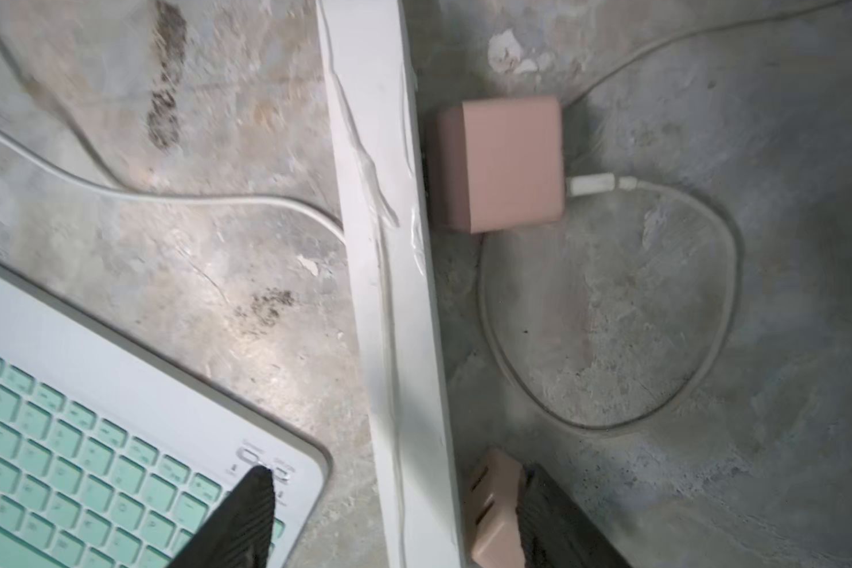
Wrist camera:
Do we move right or left to line up with the mint-keyed wireless keyboard at (6, 403)? Use a full sentence.
The lateral correction needed for the mint-keyed wireless keyboard at (6, 403) is to the left.

How far would my fingertips travel in a straight line to get to the white power strip at (386, 224)? Use a full sentence.
Distance from the claw tips to the white power strip at (386, 224) is estimated at 0.073m.

how much further forward from the gripper tips to the mint-keyed wireless keyboard at (6, 403)
Use a full sentence.
In the gripper's forward direction, the gap from the tips to the mint-keyed wireless keyboard at (6, 403) measures 0.080m.

